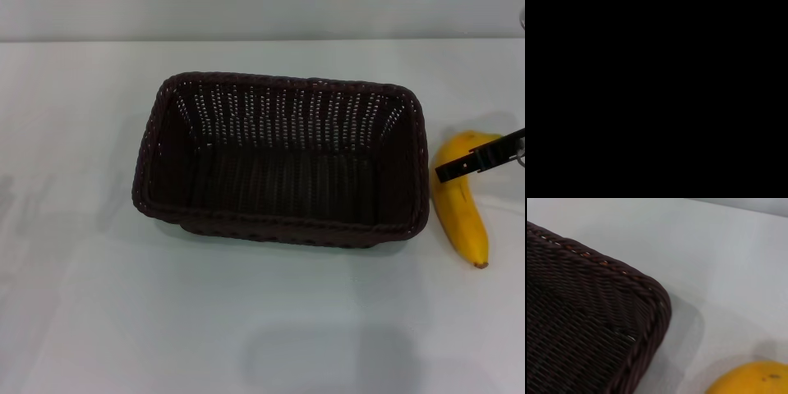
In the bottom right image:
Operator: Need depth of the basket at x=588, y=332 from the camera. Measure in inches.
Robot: 11.3 in.
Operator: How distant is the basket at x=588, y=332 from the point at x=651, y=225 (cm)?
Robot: 18.3 cm.
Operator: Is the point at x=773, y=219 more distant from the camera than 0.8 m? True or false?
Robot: False.
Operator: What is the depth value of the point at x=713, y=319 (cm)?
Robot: 29.2 cm.
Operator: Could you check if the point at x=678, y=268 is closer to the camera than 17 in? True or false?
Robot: True.
